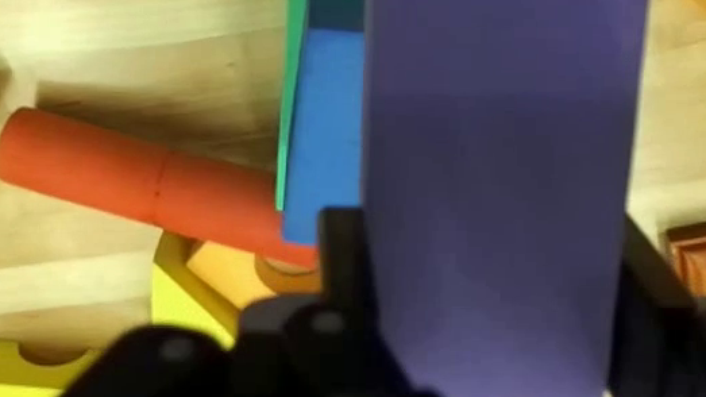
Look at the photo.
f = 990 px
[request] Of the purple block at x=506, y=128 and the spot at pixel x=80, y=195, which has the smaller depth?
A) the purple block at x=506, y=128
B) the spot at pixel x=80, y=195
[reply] A
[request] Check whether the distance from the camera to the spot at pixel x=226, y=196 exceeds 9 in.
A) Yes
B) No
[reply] A
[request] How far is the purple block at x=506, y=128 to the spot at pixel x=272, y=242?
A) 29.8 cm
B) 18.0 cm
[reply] A
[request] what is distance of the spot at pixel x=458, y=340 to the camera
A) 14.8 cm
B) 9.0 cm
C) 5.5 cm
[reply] A
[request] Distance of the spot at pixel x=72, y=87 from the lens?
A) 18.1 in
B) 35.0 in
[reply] A
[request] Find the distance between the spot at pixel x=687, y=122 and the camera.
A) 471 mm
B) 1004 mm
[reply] A
